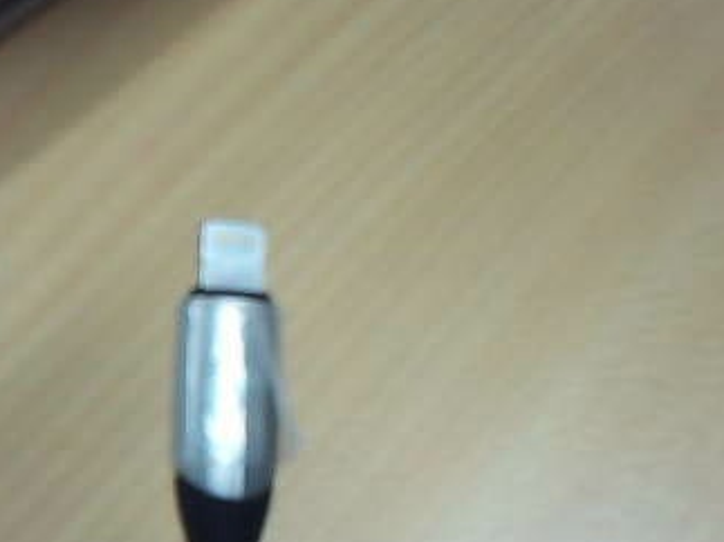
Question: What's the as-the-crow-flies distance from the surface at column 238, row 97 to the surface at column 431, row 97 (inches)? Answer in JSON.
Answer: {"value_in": 1.4}

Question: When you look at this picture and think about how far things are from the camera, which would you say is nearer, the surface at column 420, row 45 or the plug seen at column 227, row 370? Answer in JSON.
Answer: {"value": "plug seen at column 227, row 370"}

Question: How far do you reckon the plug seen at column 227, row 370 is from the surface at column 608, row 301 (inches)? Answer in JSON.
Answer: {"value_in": 4.2}

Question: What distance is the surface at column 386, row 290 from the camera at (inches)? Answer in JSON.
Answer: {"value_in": 6.7}

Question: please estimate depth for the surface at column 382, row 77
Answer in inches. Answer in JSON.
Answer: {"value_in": 7.5}

